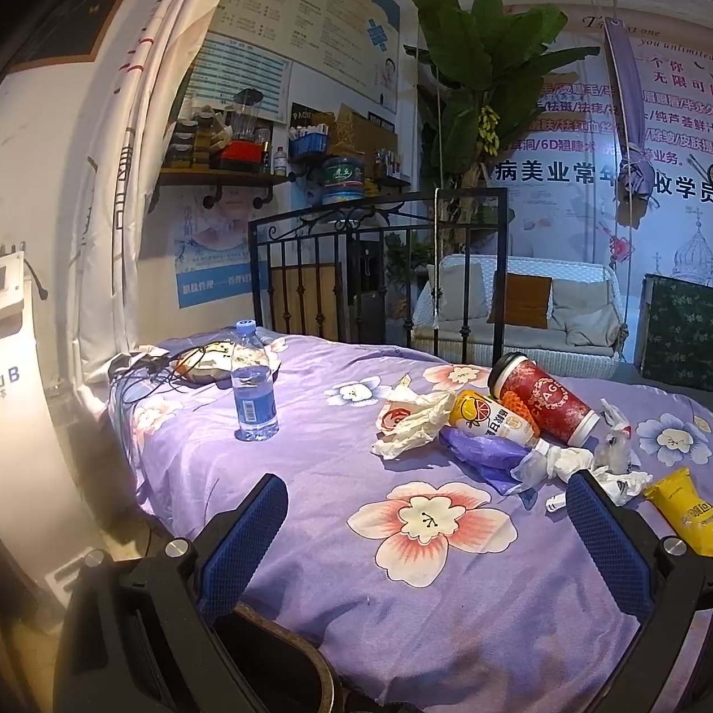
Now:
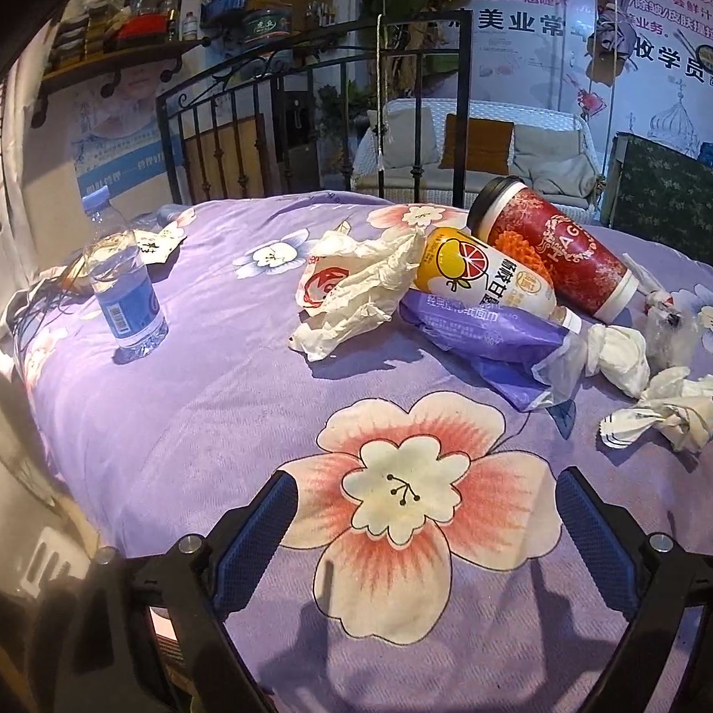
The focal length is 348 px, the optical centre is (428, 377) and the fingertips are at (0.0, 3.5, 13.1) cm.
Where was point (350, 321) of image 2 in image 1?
[410, 439]
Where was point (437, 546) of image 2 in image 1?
[442, 543]
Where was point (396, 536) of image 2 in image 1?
[422, 539]
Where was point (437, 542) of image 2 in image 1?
[443, 542]
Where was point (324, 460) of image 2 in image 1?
[389, 502]
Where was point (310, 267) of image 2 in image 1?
[386, 406]
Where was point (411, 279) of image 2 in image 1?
[445, 419]
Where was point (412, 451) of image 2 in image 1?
[436, 503]
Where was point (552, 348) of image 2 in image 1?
[520, 459]
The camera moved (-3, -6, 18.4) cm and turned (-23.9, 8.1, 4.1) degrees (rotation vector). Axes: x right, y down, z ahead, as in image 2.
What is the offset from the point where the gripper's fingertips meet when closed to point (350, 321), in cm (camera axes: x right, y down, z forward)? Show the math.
Match in image 1: (410, 439)
Lens distortion: too large to triangulate
Estimated depth ≈ 22.9 cm
Right of the camera ≈ -5.3 cm
Down from the camera ≈ -3.8 cm
Offset = (right, down, depth) − fingertips = (-5.3, -3.8, 22.9) − (0.0, 3.5, 13.1) = (-5.3, -7.3, 9.8) cm
Between the fingers? no
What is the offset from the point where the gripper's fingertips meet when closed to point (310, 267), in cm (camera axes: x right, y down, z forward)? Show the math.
Match in image 1: (386, 406)
Lens distortion: too large to triangulate
Estimated depth ≈ 29.3 cm
Right of the camera ≈ -10.8 cm
Down from the camera ≈ -10.1 cm
Offset = (right, down, depth) − fingertips = (-10.8, -10.1, 29.3) − (0.0, 3.5, 13.1) = (-10.8, -13.6, 16.2) cm
Between the fingers? no
